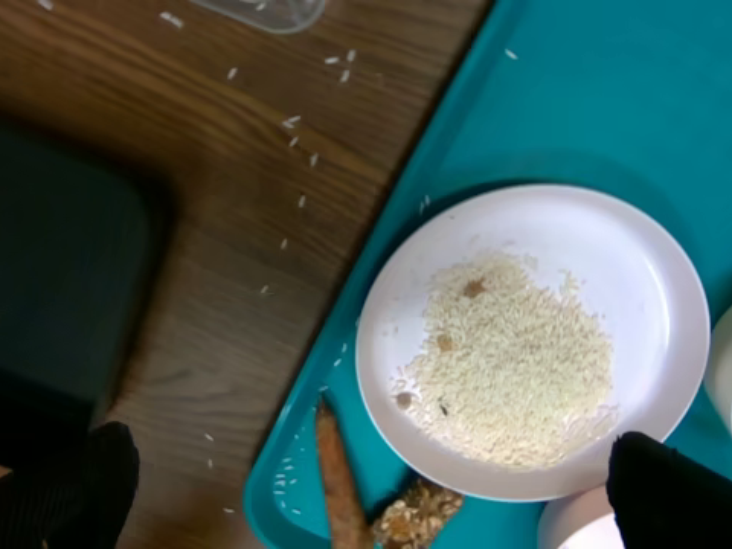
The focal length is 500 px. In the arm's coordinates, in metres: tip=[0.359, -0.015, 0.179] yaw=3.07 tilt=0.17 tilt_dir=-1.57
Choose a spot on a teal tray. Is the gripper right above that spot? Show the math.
Teal tray: pixel (676, 104)
Spot straight below the gripper: (377, 247)
Offset right in the image ≈ 0.147 m
Offset up in the image ≈ 0.074 m
Image right, in the arm's axes = (cos(yaw), sin(yaw)) = (cos(3.07), sin(3.07)) = (-0.997, 0.072)
Image up, in the arm's axes = (-sin(yaw), cos(yaw)) = (-0.072, -0.997)
Move = offset right × image right + offset up × image up = 0.147 × (-0.997, 0.072) + 0.074 × (-0.072, -0.997) = (-0.152, -0.063) m
Goal = tip + move = (0.359, -0.015) + (-0.152, -0.063) = (0.207, -0.078) m
Length of the move = √((-0.152)² + (-0.063)²) = 0.165 m
Lined up (within 0.02 m)? 0.165 ≥ 0.02, so no
